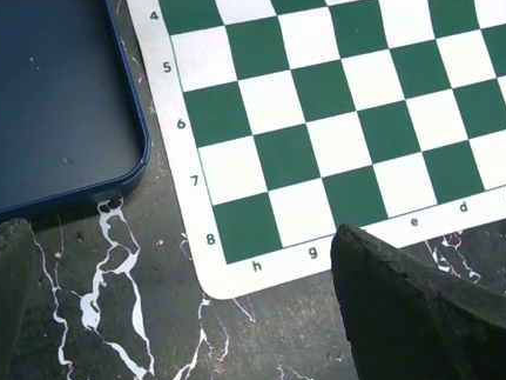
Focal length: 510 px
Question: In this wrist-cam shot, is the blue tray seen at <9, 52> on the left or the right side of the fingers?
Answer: left

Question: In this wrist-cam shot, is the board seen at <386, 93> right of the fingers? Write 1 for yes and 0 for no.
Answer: 1

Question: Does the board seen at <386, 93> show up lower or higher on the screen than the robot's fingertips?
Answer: higher

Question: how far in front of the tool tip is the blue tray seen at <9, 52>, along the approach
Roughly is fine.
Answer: 18 centimeters

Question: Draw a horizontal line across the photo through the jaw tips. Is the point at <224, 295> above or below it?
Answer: below

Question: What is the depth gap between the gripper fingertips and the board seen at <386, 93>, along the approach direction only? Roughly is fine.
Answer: 18 centimeters

